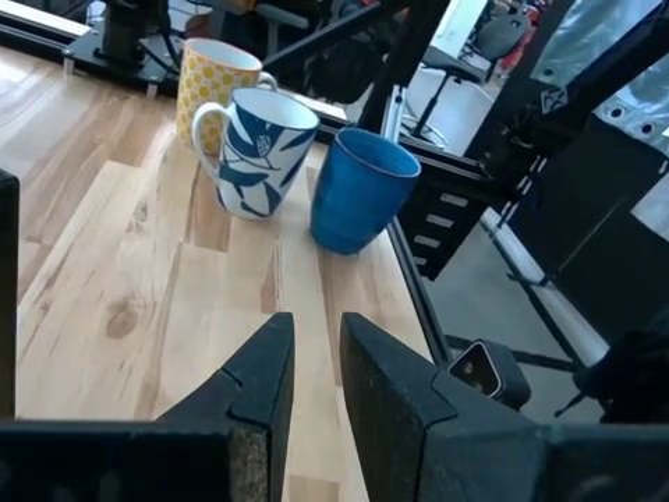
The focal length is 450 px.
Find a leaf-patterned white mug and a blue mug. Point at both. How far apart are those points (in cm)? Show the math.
Leaf-patterned white mug: at (271, 127), depth ≈ 38.5 cm
Blue mug: at (370, 172), depth ≈ 39.0 cm
Offset across the image ≈ 9.3 cm
Depth offset = 39.0 - 38.5 = 0.5 cm
Distance = √(offset across the image² + depth offset²) = √(9.3² + 0.5²) = 9.3 cm
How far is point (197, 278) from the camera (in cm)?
36.5
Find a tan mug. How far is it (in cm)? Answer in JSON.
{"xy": [220, 69], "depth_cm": 46.3}
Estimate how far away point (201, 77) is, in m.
0.47
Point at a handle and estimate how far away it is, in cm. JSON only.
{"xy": [212, 106], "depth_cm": 39.6}
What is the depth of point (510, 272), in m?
2.48
